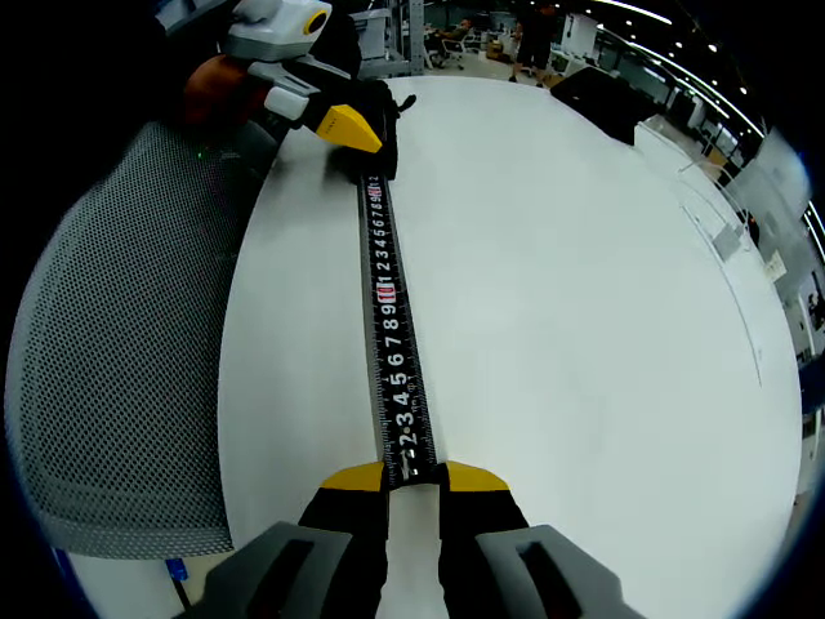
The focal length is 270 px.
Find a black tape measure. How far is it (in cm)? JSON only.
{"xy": [400, 399], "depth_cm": 12.0}
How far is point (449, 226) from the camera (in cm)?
18.9
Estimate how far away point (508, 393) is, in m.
0.142
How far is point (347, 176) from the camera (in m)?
0.219
